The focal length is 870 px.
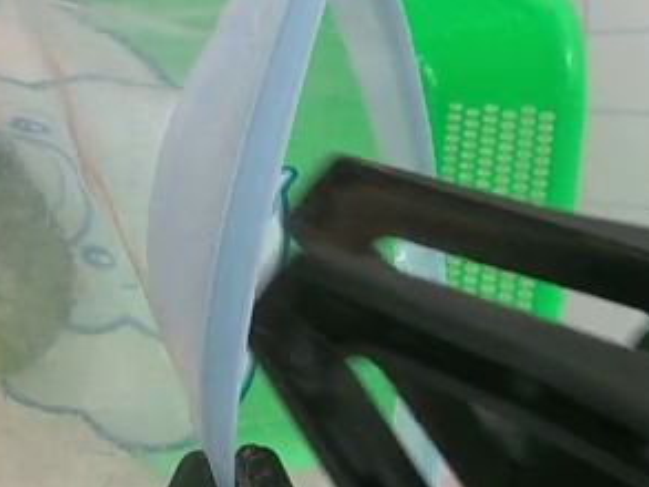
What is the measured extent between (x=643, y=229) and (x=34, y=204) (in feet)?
0.797

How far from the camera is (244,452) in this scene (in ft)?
0.298

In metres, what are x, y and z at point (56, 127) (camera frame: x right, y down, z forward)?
(-0.101, -0.044, 0.316)

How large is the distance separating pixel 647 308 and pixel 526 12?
43.3cm

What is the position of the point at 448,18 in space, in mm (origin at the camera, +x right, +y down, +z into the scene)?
(76, -140, 546)

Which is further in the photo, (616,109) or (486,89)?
(616,109)

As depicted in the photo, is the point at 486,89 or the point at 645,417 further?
the point at 486,89

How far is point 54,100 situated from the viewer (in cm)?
31.5

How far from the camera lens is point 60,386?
0.349 meters

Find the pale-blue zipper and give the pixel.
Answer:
(269, 127)

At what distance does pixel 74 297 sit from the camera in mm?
336

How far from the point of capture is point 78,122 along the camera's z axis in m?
0.316

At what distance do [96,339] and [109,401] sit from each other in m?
0.031

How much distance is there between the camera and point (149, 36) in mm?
328

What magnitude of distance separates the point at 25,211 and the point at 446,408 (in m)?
0.228

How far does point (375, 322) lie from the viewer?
10.4 centimetres

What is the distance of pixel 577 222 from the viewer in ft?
0.426

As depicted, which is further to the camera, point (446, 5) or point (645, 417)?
point (446, 5)
